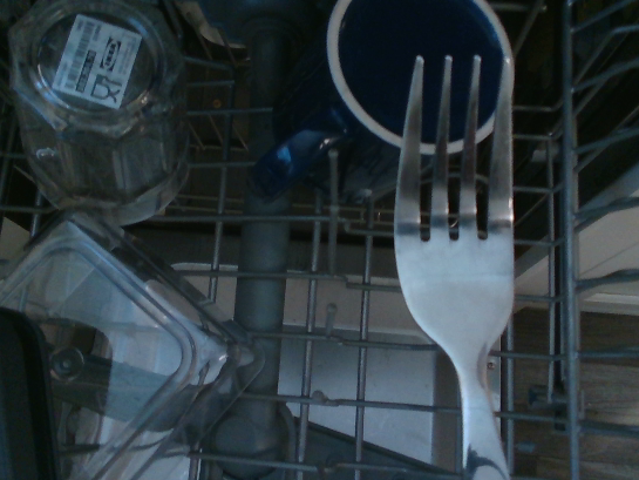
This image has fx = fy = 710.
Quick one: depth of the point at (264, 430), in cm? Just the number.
37.5
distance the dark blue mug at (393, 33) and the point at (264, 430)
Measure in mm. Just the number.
212
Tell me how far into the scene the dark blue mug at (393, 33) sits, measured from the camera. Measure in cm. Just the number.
28.2
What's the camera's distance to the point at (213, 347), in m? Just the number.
0.295
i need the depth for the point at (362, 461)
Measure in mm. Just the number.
395
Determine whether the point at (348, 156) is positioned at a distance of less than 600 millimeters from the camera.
Yes
